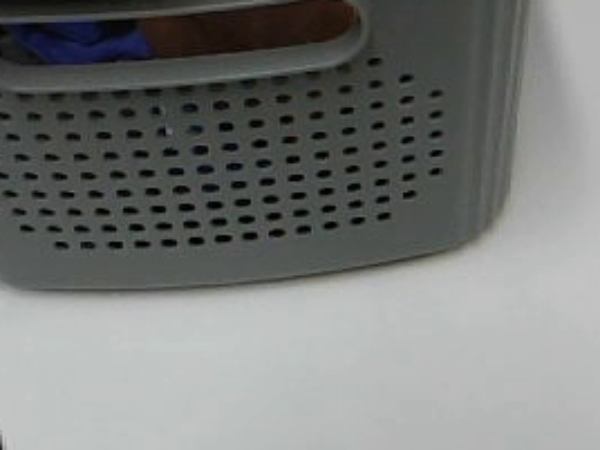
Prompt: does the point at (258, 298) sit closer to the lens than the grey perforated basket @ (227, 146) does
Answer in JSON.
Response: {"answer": false}

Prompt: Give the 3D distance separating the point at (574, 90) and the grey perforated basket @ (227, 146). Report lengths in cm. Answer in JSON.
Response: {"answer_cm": 20.2}

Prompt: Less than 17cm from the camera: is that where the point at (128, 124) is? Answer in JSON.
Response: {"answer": false}

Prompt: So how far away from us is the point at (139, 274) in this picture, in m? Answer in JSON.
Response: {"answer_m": 0.442}

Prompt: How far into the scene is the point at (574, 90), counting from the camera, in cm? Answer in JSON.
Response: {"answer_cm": 51.0}

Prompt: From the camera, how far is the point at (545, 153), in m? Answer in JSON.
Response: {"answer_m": 0.486}

